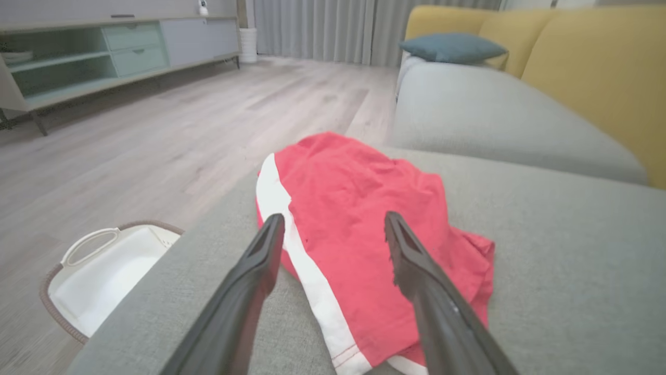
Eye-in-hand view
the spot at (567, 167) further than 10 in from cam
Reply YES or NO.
YES.
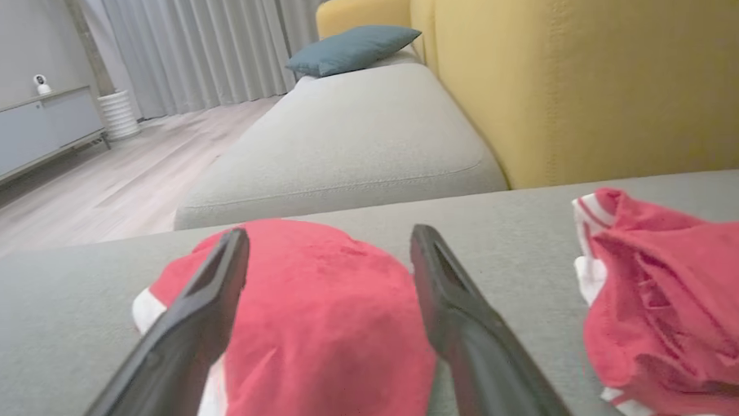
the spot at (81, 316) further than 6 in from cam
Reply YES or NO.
YES.
